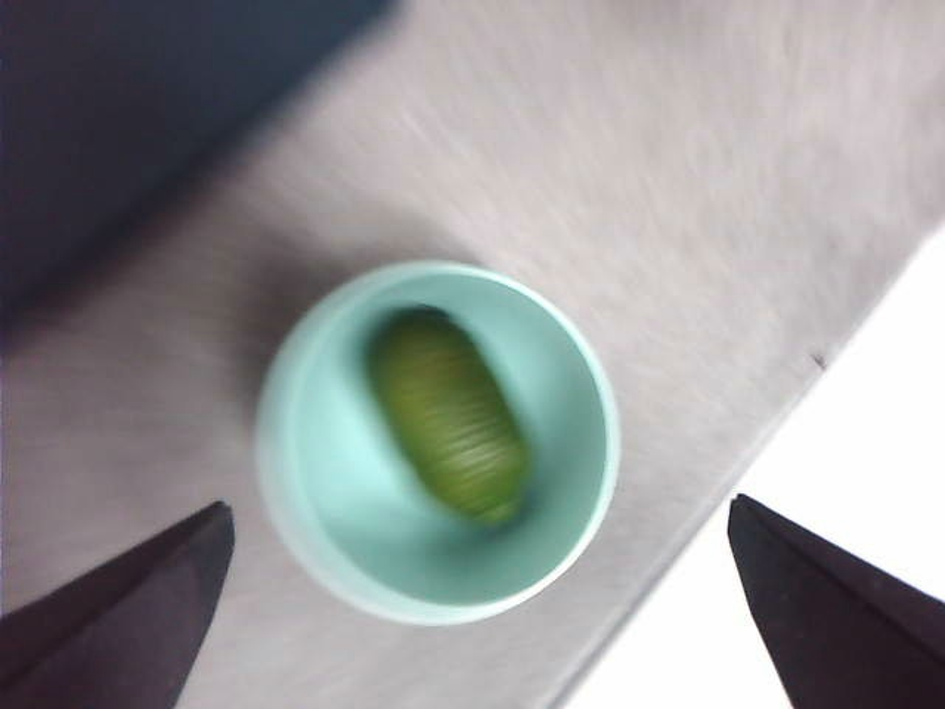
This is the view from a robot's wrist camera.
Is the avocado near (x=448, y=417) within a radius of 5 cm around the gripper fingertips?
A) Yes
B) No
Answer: B) No
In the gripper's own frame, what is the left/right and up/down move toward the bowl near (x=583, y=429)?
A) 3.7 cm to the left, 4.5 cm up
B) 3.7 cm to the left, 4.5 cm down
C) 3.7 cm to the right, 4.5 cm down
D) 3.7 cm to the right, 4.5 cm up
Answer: C) 3.7 cm to the right, 4.5 cm down
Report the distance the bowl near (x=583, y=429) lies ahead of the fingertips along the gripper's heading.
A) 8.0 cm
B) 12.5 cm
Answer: B) 12.5 cm
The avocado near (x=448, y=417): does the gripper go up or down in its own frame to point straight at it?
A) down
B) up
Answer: A) down
